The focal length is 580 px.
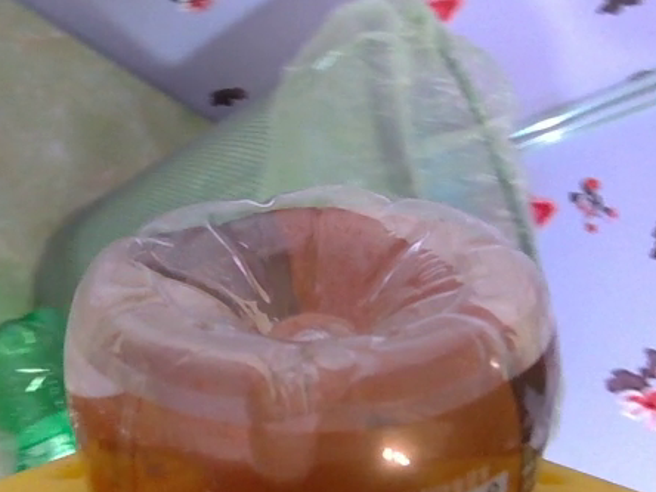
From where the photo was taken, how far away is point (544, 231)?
766 mm

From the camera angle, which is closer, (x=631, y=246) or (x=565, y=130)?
(x=631, y=246)

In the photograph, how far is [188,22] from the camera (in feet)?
1.737

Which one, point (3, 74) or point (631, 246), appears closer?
point (3, 74)

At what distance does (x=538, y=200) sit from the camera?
77.9cm

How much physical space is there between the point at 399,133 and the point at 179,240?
0.167 m

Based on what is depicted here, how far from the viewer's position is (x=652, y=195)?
0.714 m

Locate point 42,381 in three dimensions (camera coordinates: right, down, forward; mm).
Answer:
(-162, 77, 319)

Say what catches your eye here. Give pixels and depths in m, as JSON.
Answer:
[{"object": "brown bottle", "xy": [300, 350], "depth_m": 0.056}]

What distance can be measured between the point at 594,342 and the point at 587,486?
2.290 feet

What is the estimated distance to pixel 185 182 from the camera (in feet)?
1.080

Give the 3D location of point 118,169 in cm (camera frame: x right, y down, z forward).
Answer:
(-18.0, -6.6, 49.2)

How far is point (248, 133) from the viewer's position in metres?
0.310

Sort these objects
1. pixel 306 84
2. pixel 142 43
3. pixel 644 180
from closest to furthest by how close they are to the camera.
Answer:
1. pixel 306 84
2. pixel 142 43
3. pixel 644 180

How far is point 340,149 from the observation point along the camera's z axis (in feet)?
0.787

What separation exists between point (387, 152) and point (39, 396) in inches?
9.36

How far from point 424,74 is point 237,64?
253mm

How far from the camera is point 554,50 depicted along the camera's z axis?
65.9 cm
